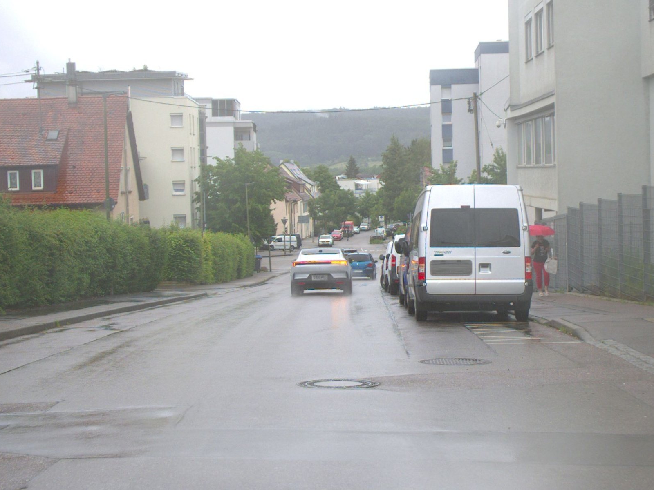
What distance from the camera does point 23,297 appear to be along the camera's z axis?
1158 inches

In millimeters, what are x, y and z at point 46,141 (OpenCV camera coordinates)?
(-13707, -5009, 68370)

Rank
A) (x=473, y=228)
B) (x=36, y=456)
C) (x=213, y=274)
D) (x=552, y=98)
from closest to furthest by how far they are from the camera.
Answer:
1. (x=36, y=456)
2. (x=473, y=228)
3. (x=552, y=98)
4. (x=213, y=274)

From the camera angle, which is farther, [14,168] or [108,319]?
[14,168]

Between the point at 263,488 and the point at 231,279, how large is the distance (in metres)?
63.3

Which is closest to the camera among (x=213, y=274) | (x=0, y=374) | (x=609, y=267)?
(x=0, y=374)

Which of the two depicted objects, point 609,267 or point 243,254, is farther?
point 243,254

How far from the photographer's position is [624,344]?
1747 centimetres

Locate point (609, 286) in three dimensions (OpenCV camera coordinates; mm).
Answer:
(6446, 929, 32012)

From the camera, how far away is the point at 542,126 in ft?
181

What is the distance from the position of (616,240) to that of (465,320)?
8081 mm

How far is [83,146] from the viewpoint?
68.5m

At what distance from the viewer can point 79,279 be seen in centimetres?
3444

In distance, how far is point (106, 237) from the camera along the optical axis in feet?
125

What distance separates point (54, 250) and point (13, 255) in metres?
3.46

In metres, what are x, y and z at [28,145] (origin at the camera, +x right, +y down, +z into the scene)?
(-14.49, -4.79, 68.04)

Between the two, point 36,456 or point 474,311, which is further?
point 474,311

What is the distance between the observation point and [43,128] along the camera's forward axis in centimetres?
6967

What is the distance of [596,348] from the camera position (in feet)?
56.5

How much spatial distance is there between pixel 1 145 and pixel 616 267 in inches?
1718

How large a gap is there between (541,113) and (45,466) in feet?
157

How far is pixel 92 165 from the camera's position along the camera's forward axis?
222 ft

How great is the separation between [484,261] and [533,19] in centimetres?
3608
